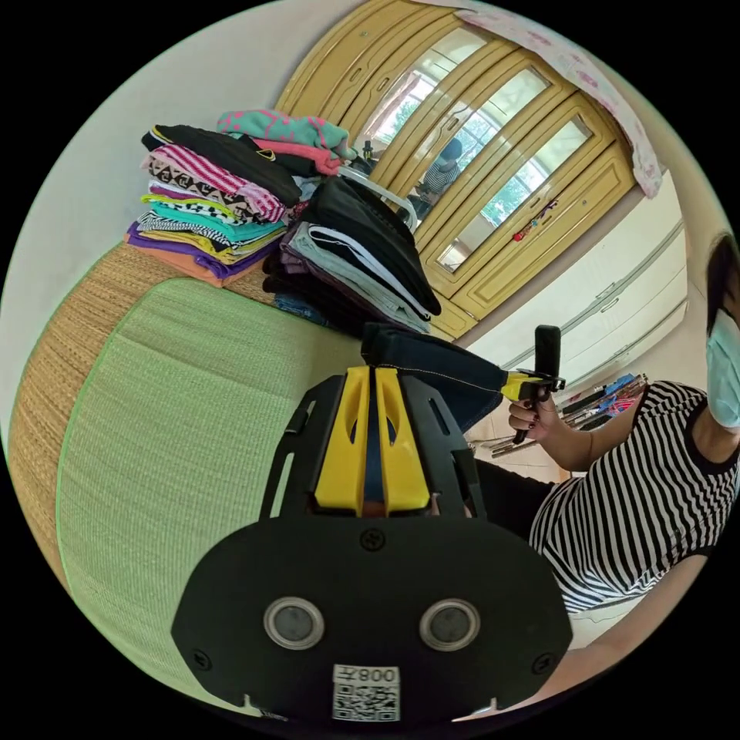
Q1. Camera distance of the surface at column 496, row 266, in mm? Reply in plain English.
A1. The distance from the camera to the surface at column 496, row 266 is 1463 mm.

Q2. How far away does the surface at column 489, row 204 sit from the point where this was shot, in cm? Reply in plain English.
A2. The distance from the camera to the surface at column 489, row 204 is 108.6 cm.

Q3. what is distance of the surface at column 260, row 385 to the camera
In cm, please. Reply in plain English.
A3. From the viewpoint of this photo, the surface at column 260, row 385 is 44.1 cm away.

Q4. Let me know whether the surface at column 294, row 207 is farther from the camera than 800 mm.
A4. No.

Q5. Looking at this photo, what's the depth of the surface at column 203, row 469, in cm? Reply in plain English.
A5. The camera sees the surface at column 203, row 469 at a depth of 30.2 cm.

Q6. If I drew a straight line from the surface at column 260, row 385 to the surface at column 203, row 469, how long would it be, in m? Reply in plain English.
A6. The distance from the surface at column 260, row 385 to the surface at column 203, row 469 is 0.215 m.

